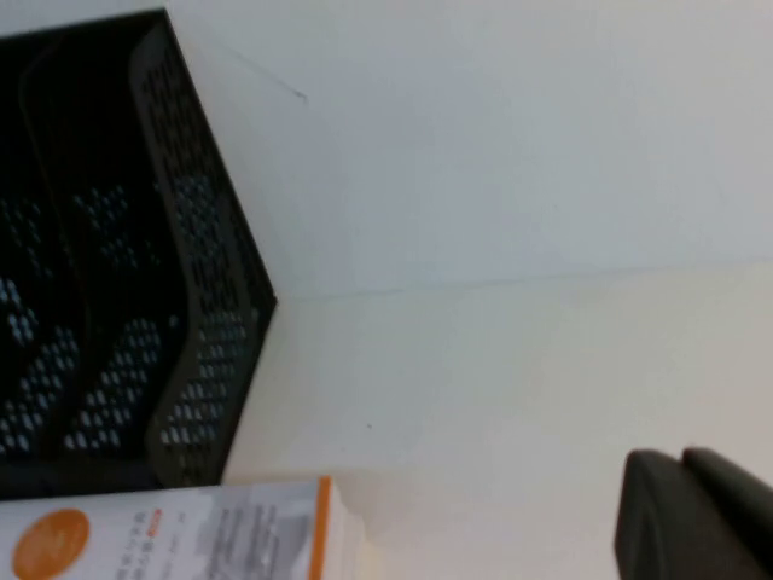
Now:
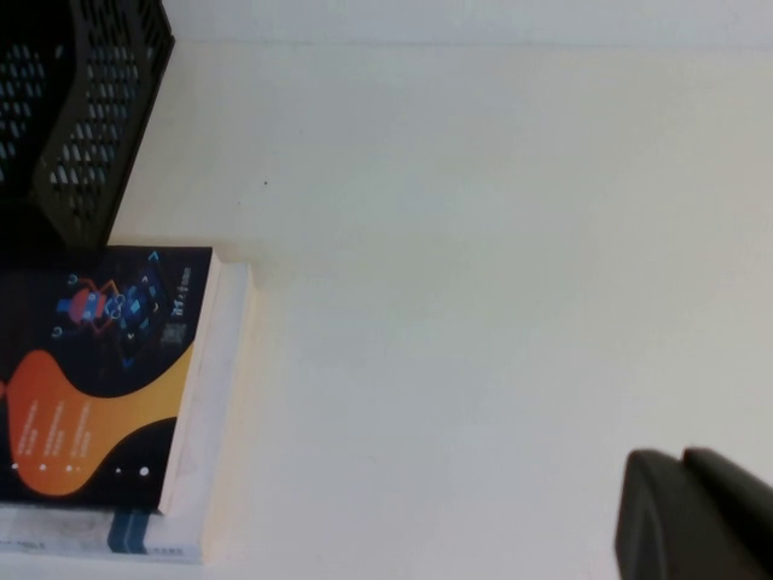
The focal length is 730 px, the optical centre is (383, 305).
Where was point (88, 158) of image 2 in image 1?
[199, 416]
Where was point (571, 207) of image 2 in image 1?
[702, 420]
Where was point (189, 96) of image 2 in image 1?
[292, 348]
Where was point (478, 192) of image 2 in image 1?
[594, 413]
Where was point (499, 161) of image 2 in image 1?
[611, 379]
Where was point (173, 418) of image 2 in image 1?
out of view
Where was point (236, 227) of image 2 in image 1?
[342, 473]
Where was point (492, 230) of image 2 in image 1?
[617, 452]
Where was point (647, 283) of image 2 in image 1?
out of view
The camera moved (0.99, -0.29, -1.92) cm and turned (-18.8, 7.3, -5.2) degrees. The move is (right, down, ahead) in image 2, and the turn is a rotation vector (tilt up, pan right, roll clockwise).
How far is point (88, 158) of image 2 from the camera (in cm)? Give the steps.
Match in image 1: (199, 416)
Lens distortion: small
Corrected for the turn = (199, 416) rotated by (18.8, -7.3, 5.2) degrees = (95, 151)
Parallax in x = 95 − 88 = 7 px, too small to triangulate
Depth ≈ 51.8 cm
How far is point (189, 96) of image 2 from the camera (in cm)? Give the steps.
Match in image 1: (292, 348)
Lens distortion: small
Corrected for the turn = (292, 348) rotated by (18.8, -7.3, 5.2) degrees = (197, 88)
Parallax in x = 197 − 189 = 8 px, too small to triangulate
Depth ≈ 61.9 cm
